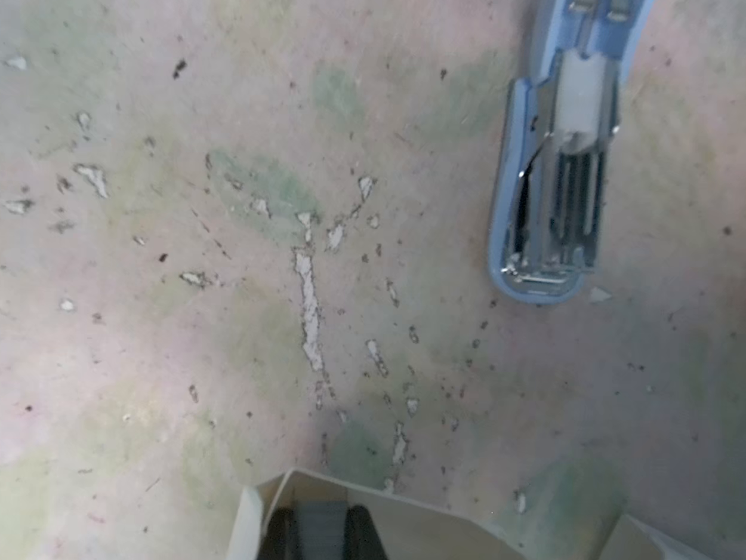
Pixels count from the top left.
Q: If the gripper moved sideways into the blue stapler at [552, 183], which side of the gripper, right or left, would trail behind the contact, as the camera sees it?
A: left
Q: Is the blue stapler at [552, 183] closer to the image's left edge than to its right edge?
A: no
